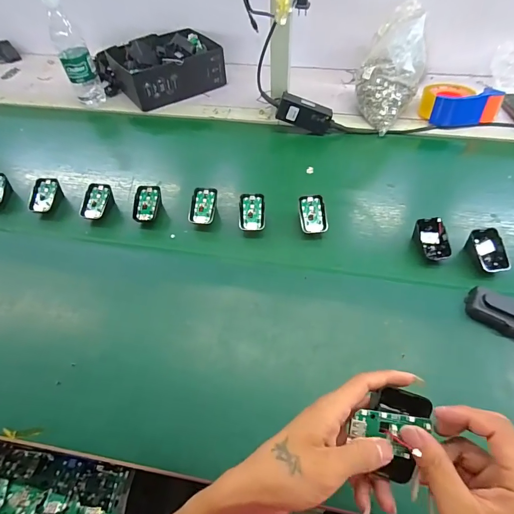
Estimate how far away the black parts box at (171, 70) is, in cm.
89.2
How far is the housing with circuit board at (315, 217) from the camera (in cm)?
59.9
